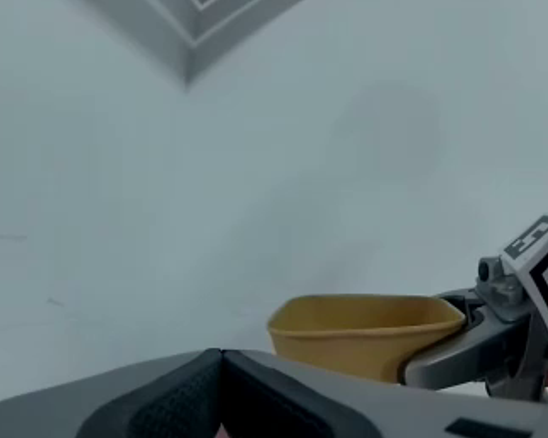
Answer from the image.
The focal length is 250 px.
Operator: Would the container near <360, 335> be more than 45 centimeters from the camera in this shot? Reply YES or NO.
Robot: NO
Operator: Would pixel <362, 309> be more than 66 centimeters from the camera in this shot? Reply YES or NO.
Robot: NO
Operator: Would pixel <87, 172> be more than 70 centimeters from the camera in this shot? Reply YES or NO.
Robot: NO
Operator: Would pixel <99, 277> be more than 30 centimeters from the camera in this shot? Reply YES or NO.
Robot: YES
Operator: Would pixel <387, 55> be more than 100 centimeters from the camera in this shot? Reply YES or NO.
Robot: NO
